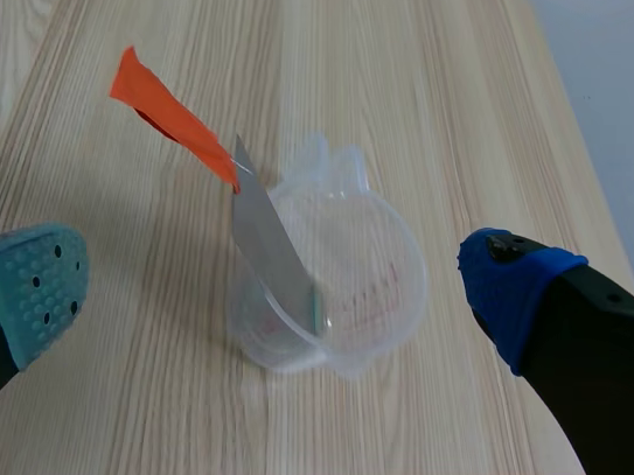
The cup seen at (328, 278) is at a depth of 310 mm.
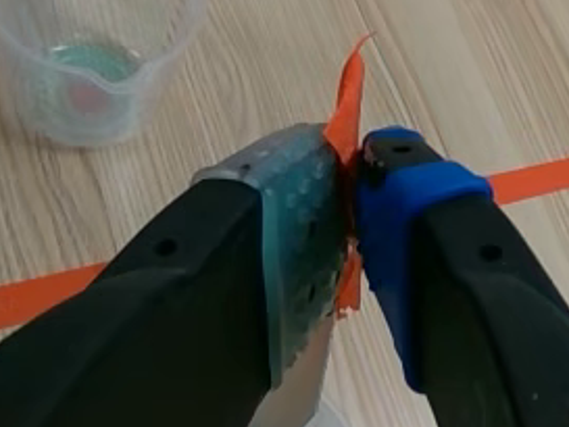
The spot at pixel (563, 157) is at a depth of 506 mm.
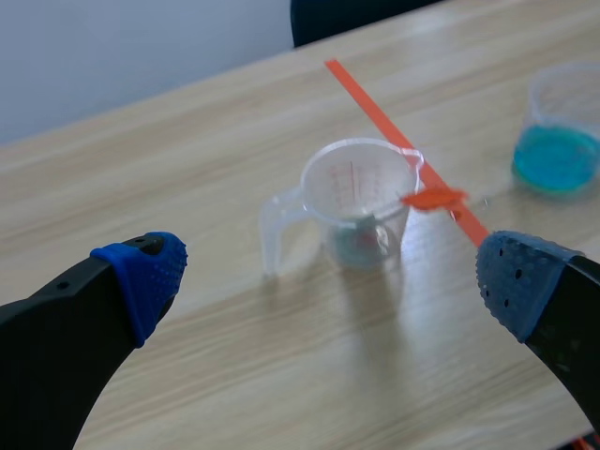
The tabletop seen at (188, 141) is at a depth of 495 mm.
